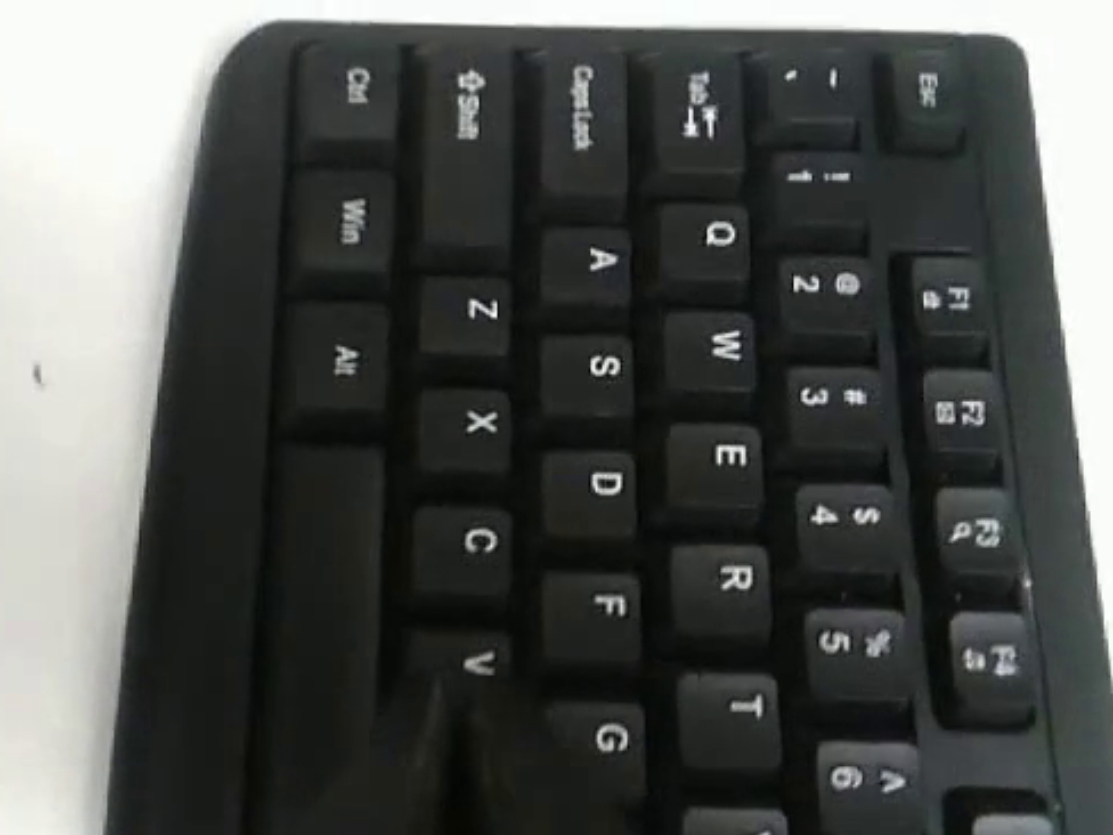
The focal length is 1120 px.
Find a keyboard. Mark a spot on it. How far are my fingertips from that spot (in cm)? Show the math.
Where the fingertips would meet: pixel (456, 816), depth: about 12.0 cm
Keyboard: pixel (616, 366), depth: about 17.4 cm
Forward = object depth - fingertip depth = 17.4 - 12.0 = 5.4 cm
Right of the fingertips: about 2.6 cm
Down from the fingertips: about -5.5 cm
Total distance = sqrt(forward^2 + right^2 + down^2) = sqrt(5.4^2 + 2.6^2 + (-5.5)^2) = 8.1 cm
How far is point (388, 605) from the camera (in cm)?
16.6
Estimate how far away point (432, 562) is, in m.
0.166
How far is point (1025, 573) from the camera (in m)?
0.168
